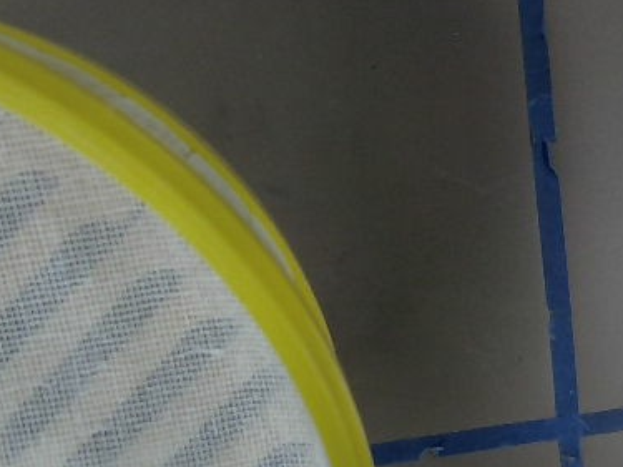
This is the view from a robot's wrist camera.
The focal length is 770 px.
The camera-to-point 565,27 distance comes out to 303 mm.
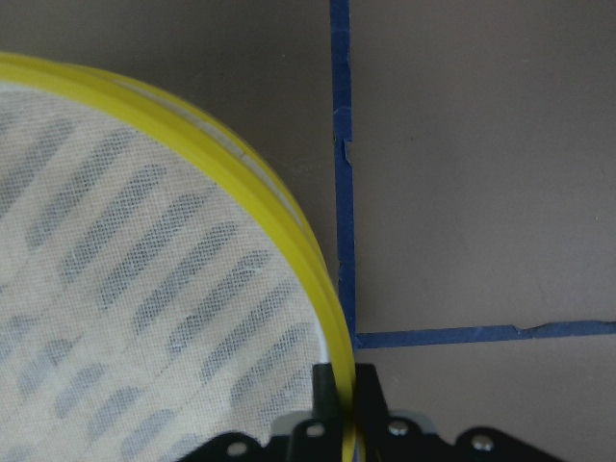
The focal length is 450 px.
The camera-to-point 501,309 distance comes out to 271 mm.
